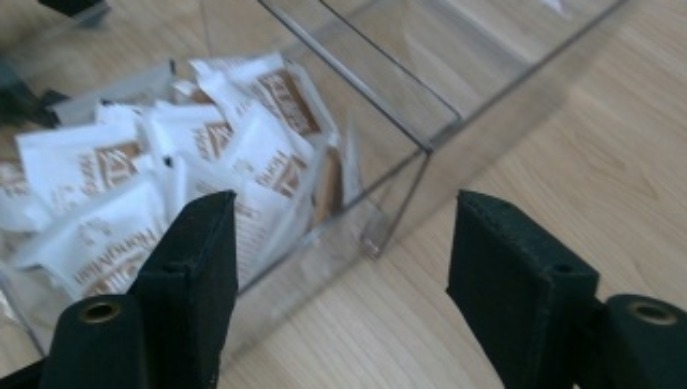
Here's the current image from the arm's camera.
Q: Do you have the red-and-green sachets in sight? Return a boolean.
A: false
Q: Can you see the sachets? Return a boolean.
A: true
